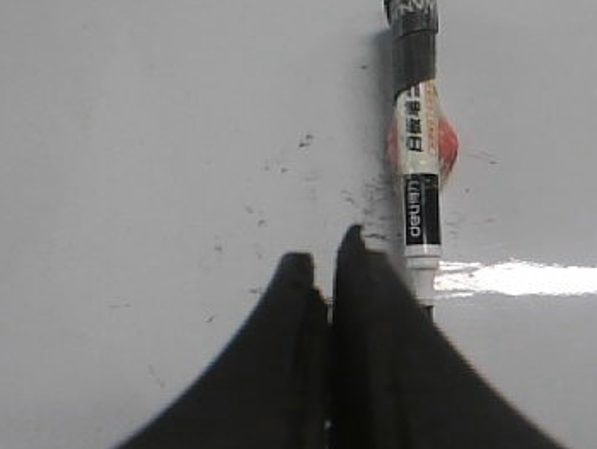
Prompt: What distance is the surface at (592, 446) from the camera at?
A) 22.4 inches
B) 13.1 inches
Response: B

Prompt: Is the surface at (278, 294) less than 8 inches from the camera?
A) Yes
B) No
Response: A

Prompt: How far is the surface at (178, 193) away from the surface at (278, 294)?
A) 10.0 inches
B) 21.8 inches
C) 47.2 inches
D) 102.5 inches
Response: A

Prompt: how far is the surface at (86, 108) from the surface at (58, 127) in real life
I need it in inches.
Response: 0.6 inches

